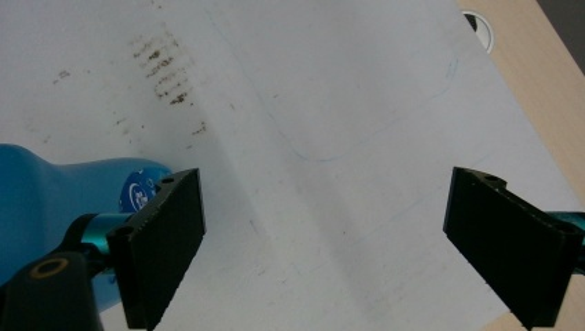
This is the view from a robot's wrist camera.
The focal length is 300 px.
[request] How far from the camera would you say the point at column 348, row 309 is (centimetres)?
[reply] 26.0 centimetres
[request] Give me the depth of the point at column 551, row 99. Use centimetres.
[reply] 29.7 centimetres
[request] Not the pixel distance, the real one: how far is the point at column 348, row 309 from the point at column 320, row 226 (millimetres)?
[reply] 76 millimetres
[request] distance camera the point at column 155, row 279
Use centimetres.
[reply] 7.0 centimetres
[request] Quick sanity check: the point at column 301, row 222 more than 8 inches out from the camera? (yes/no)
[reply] Yes
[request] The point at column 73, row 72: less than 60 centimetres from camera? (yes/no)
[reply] Yes
